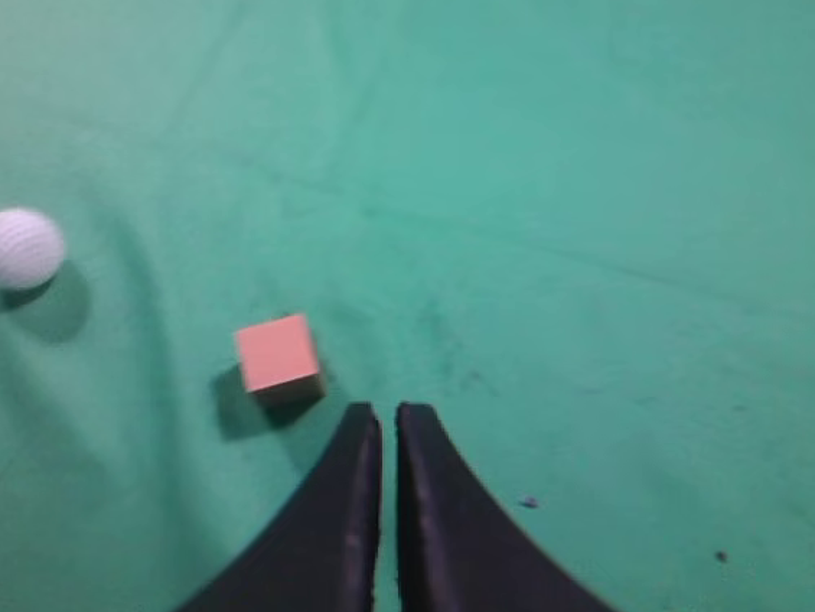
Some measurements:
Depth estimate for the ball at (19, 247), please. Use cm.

Approx. 33.5 cm.

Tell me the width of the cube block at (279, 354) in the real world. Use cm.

Approx. 3.3 cm.

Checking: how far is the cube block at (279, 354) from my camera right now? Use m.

Approx. 0.311 m.

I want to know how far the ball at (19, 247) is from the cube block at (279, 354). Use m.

Approx. 0.136 m.

